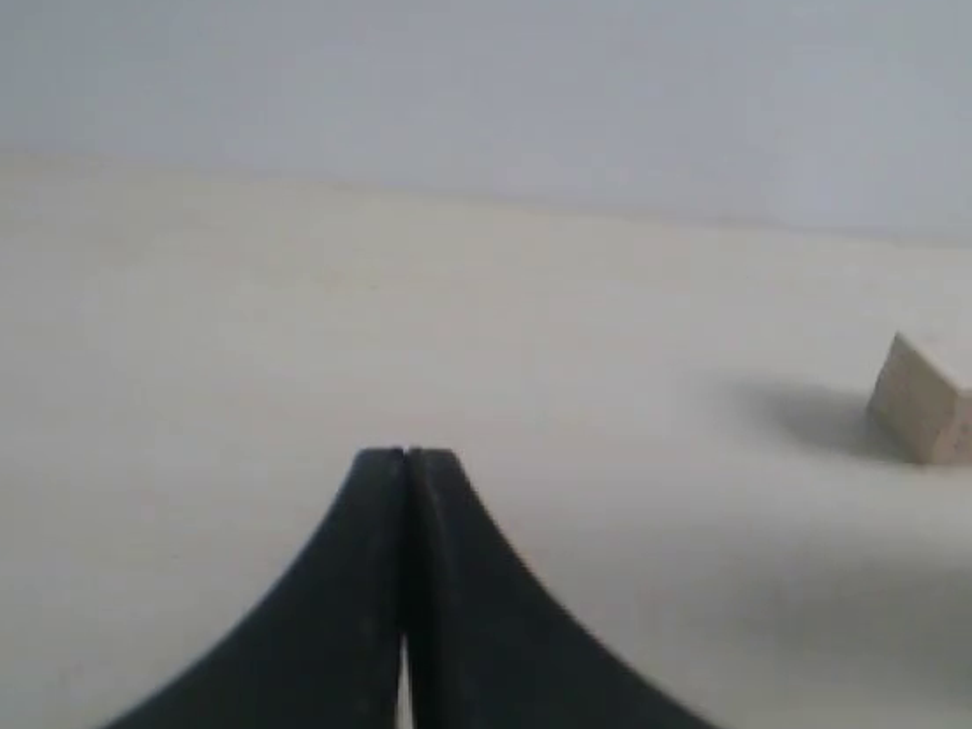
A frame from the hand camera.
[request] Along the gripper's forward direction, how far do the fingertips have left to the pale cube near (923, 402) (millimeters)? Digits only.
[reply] 306
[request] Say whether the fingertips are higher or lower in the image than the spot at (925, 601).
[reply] higher
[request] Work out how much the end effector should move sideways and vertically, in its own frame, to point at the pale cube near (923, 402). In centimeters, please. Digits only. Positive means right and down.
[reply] (27, 15)
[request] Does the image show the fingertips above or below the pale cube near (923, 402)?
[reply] below
